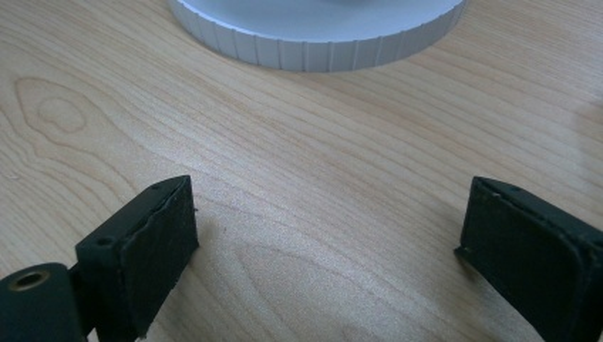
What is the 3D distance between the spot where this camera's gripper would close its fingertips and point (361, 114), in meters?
0.034

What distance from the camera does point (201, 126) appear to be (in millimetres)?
120

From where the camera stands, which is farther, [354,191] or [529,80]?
[529,80]

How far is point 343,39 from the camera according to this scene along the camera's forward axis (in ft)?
0.401

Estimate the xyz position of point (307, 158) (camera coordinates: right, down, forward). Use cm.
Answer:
(0.3, -0.4, 11.3)

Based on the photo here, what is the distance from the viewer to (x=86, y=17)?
0.501ft

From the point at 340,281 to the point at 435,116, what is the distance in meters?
0.074

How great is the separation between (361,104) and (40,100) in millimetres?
133

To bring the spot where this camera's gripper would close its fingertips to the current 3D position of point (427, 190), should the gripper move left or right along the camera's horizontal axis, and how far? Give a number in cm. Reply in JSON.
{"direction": "right", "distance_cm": 3.5}

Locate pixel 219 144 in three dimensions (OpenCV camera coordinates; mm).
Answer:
(-30, -10, 116)

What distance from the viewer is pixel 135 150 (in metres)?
0.115

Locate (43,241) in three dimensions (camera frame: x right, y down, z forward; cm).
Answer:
(-8.3, 2.3, 9.9)

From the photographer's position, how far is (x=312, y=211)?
103 millimetres

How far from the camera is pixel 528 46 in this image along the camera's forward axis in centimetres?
14.0

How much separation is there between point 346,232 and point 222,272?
4.0cm

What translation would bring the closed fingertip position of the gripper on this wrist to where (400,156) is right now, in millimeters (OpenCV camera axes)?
(27, -12, 1)

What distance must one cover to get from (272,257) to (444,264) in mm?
53

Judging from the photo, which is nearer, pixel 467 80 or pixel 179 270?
pixel 179 270

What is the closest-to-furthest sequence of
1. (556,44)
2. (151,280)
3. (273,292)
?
(151,280), (273,292), (556,44)

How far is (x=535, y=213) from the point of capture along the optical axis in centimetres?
6.3

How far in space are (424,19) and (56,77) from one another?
16.0 centimetres

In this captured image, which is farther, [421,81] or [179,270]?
[421,81]

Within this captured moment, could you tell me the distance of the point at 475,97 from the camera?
12.6 cm

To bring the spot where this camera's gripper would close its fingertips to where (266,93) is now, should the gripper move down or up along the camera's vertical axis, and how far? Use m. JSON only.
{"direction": "up", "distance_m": 0.038}

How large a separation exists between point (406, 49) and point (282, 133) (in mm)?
66

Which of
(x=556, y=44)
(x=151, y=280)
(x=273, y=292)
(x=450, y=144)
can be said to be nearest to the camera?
(x=151, y=280)

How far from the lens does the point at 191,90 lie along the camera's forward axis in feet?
0.424
